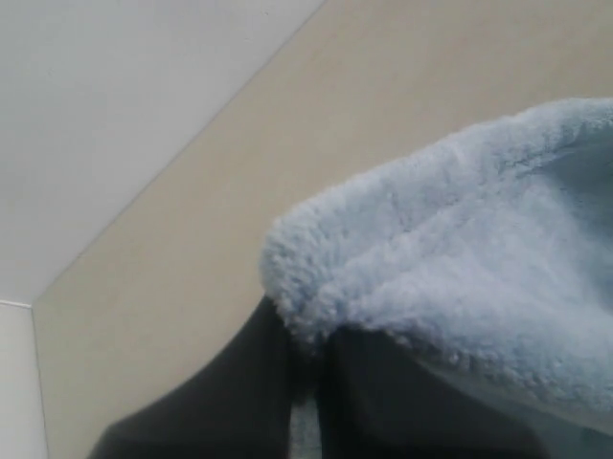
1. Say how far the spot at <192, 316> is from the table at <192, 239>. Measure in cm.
~9.3 centimeters
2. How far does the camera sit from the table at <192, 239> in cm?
I'd estimate 56.7 centimeters.
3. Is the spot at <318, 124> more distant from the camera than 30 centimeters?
yes
